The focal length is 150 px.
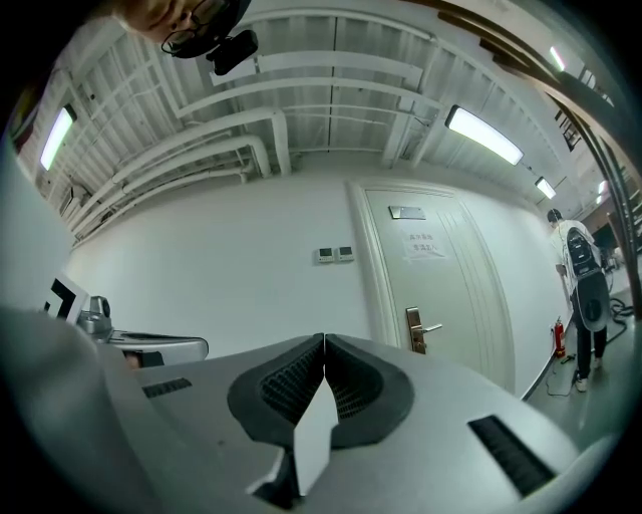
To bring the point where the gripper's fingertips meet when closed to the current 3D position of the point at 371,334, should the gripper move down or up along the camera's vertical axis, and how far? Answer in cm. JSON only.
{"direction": "down", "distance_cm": 32.7}

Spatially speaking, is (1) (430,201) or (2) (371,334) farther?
(1) (430,201)

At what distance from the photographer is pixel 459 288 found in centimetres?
79.9

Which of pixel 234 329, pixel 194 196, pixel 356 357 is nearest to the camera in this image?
pixel 356 357

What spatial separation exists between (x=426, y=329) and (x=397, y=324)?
0.607 ft

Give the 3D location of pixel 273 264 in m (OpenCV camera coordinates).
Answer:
(-0.286, 0.038, 0.814)

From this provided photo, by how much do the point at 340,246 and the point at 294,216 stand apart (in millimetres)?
363

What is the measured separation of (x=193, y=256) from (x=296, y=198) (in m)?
0.808

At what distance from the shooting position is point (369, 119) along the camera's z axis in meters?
0.931

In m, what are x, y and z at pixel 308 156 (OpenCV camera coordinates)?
(-0.156, -0.960, 1.273)

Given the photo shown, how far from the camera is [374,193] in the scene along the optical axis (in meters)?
1.092

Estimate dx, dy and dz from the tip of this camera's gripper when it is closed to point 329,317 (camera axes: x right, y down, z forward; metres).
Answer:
(0.029, 0.240, 0.606)

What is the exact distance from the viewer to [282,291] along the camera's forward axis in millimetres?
755

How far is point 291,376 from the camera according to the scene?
0.215 ft

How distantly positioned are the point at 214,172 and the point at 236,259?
0.778 metres

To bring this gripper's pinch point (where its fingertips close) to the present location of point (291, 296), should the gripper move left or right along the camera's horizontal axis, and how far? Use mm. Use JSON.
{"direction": "left", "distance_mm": 163}

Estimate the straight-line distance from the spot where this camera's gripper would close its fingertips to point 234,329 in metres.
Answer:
0.782

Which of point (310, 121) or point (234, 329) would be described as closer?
point (234, 329)

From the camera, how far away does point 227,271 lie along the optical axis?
78.3cm

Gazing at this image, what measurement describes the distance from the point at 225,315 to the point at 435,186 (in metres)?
1.924

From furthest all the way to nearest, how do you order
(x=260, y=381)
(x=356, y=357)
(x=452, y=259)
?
(x=452, y=259) → (x=356, y=357) → (x=260, y=381)

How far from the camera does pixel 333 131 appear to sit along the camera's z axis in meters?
1.140

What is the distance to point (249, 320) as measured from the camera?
2.248ft

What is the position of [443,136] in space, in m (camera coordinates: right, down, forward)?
(1.325, -1.358, 1.152)

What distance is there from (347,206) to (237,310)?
36.70 inches

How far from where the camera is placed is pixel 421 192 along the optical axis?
113.9 cm

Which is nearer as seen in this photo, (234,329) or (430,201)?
(234,329)
